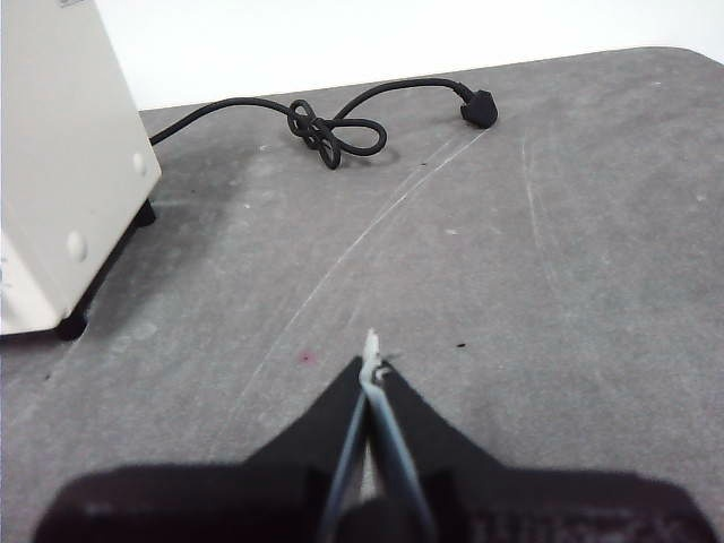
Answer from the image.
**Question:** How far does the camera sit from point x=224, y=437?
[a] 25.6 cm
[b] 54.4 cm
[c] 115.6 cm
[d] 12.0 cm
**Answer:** [a] 25.6 cm

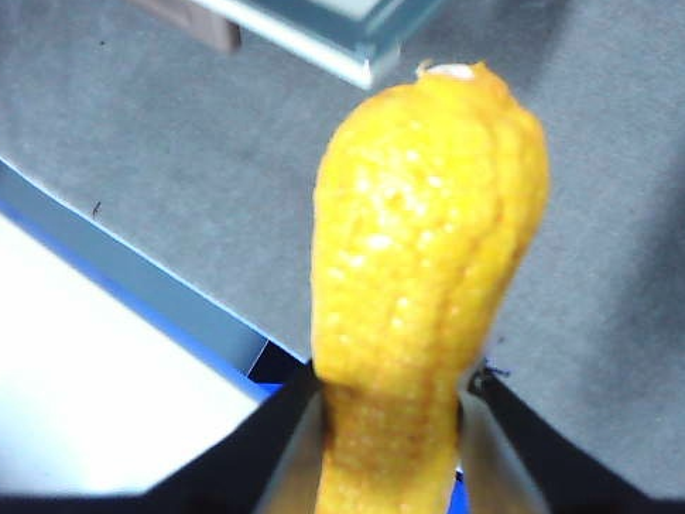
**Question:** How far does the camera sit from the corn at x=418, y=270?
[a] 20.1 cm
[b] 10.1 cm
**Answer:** [b] 10.1 cm

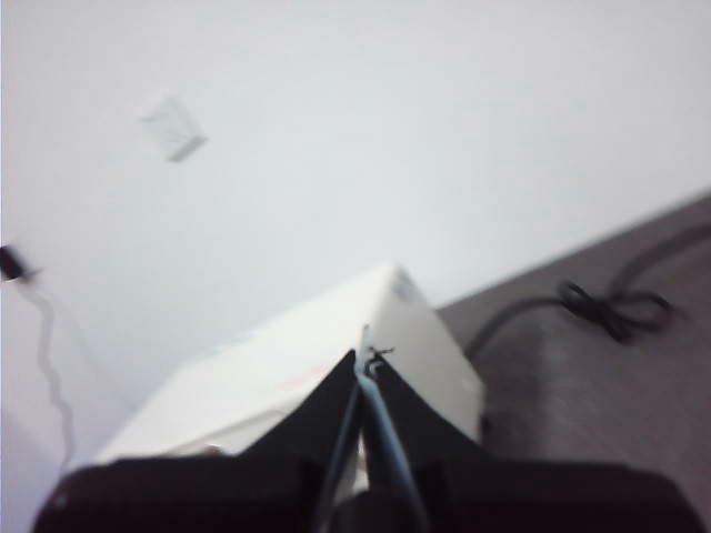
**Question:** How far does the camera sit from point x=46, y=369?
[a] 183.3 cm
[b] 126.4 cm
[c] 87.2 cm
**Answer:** [b] 126.4 cm

